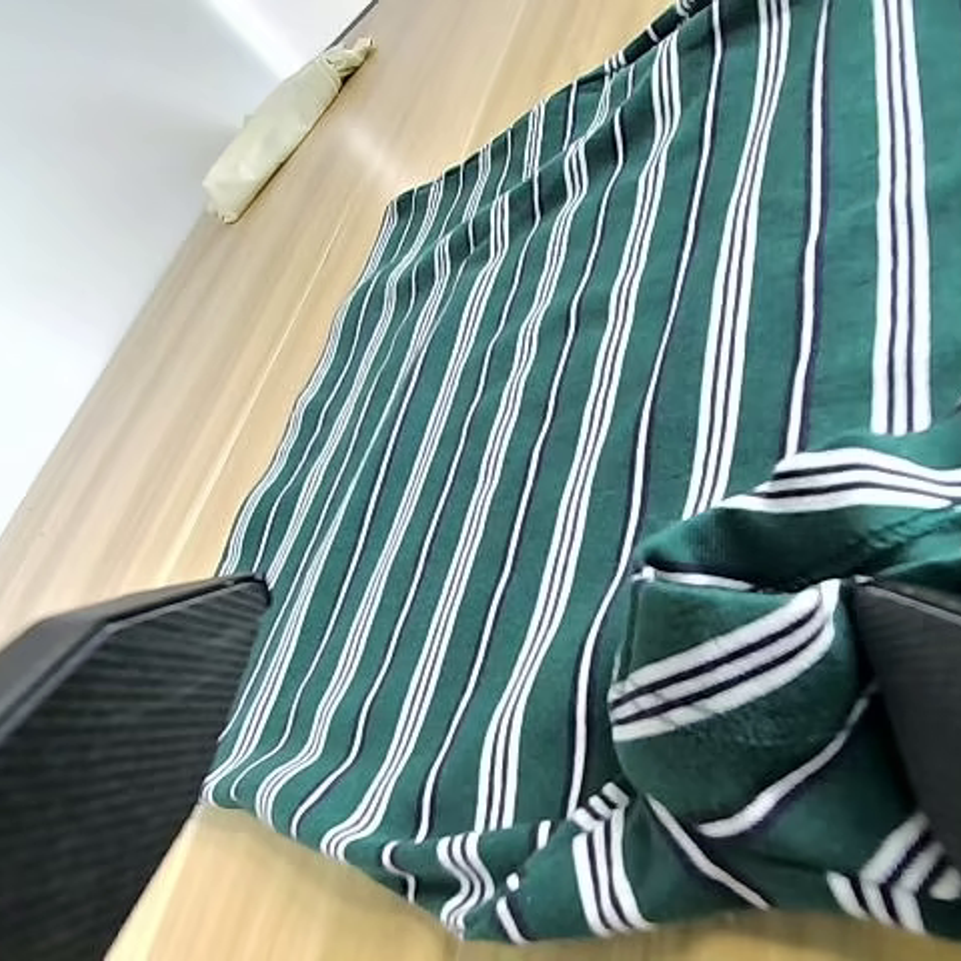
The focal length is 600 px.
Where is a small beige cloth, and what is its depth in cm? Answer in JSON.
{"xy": [273, 131], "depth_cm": 59.4}
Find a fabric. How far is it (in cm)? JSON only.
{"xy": [799, 305], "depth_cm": 14.3}
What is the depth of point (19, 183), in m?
0.61
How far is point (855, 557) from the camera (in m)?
0.10
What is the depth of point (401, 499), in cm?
21.9
